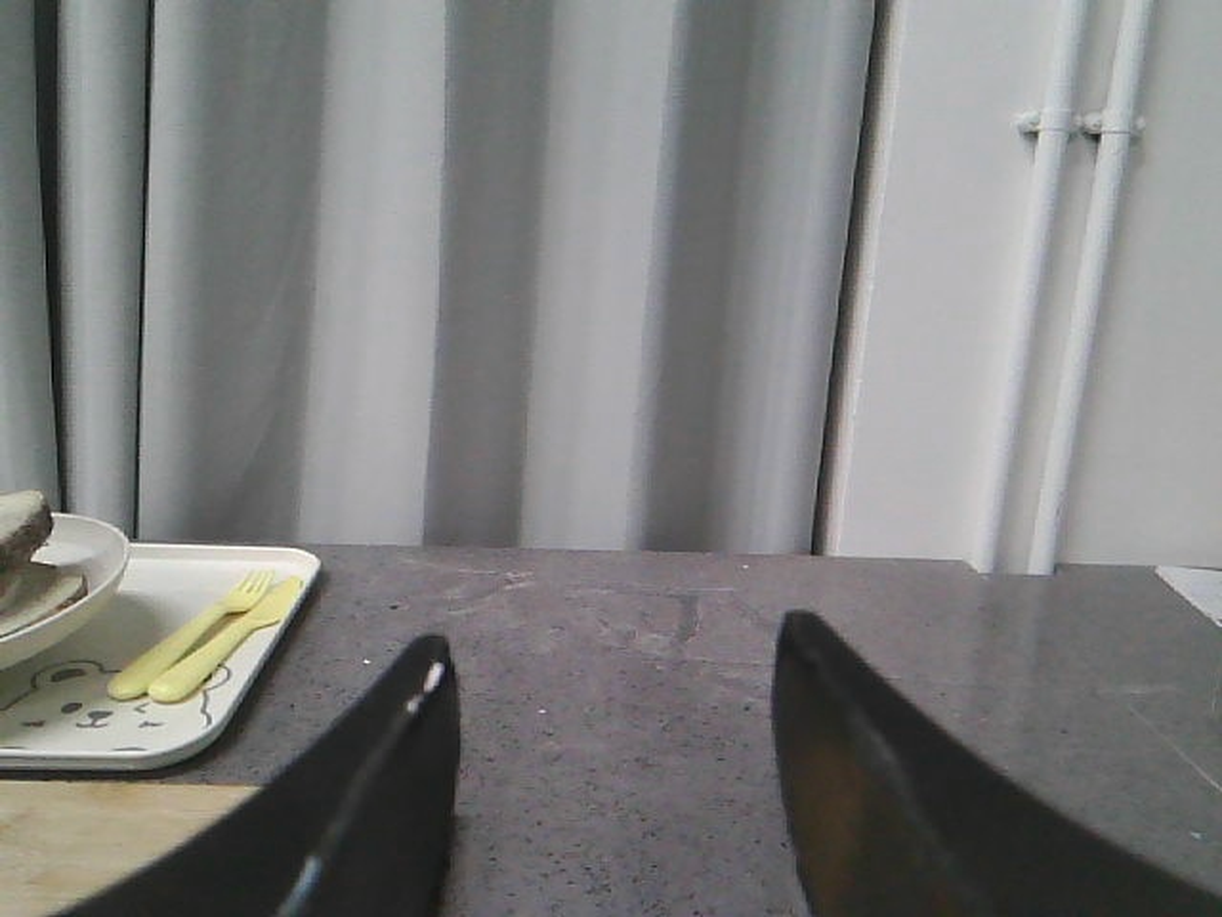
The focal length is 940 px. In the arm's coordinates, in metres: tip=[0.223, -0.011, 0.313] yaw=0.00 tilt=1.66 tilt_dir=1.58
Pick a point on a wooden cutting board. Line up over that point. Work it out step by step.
Wooden cutting board: pixel (79, 835)
Spot straight below the gripper: below the image
Gap right in the image ≈ -0.215 m
Gap up in the image ≈ 0.218 m
Image right, in the arm's axes = (cos(yaw), sin(yaw)) = (cos(0.00), sin(0.00)) = (1.000, 0.000)
Image up, in the arm's axes = (-sin(yaw), cos(yaw)) = (0.000, 1.000)
Move = gap right * image right + gap up * image up = -0.215 * (1.000, 0.000) + 0.218 * (0.000, 1.000) = (-0.215, 0.218) m
Target = tip + move = (0.223, -0.011) + (-0.215, 0.218) = (0.008, 0.207) m
Length of the move = sqrt((-0.215)^2 + 0.218^2) = 0.306 m
Lined up before the move (within 0.02 m)? 0.306 >= 0.02, so no
